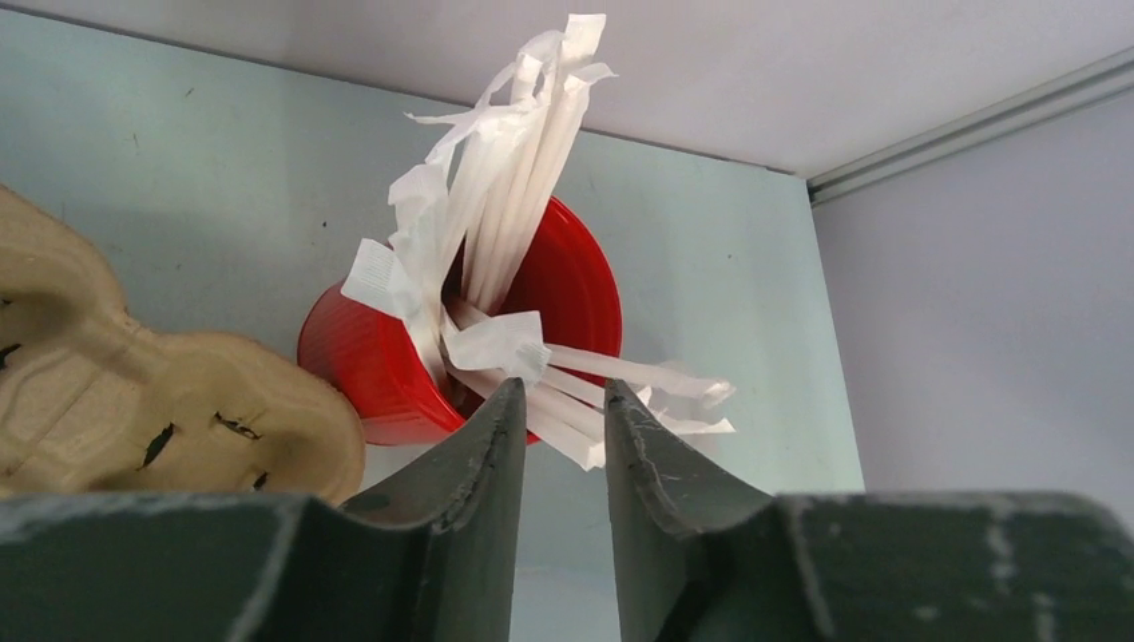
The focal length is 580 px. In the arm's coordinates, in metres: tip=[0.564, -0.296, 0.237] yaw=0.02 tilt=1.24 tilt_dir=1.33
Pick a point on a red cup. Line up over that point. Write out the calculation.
Red cup: at (356, 351)
Where the gripper would land: (429, 420)
Gap right in the picture ≈ -0.018 m
Gap up in the picture ≈ 0.031 m
Picture right, in the arm's axes = (cos(yaw), sin(yaw)) = (cos(0.02), sin(0.02)) = (1.000, 0.020)
Picture up, in the arm's axes = (-sin(yaw), cos(yaw)) = (-0.020, 1.000)
Move = gap right · picture right + gap up · picture up = -0.018 · (1.000, 0.020) + 0.031 · (-0.020, 1.000) = (-0.019, 0.031) m
New position = tip + move = (0.564, -0.296) + (-0.019, 0.031) = (0.545, -0.265) m
Distance to move = √((-0.019)² + 0.031²) = 0.036 m
Lined up before moving (within 0.02 m)? 0.036 ≥ 0.02, so no
